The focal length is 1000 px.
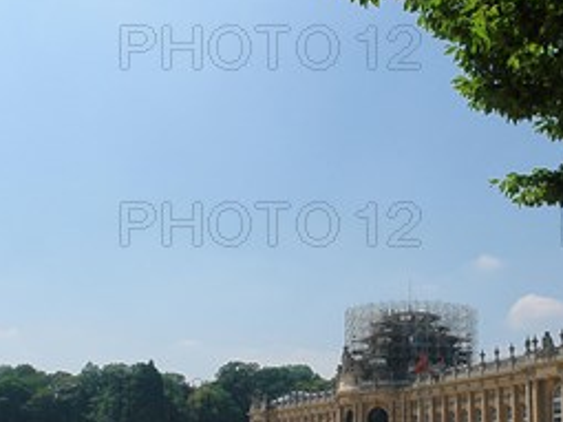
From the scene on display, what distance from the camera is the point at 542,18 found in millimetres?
6708

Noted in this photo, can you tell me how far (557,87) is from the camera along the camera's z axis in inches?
278

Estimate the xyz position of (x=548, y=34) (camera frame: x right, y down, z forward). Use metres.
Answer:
(1.80, -1.19, 6.75)

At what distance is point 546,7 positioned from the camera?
263 inches

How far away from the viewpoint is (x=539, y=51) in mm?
6982

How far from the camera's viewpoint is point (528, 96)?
7248 millimetres

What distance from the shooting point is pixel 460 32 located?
7495 mm

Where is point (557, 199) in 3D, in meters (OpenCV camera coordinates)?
(2.41, -0.10, 8.64)

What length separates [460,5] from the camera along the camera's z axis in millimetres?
7407

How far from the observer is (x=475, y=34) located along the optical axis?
714cm

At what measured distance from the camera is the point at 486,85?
7.47 metres

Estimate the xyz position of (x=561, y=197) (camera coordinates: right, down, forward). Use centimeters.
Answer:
(244, -12, 861)
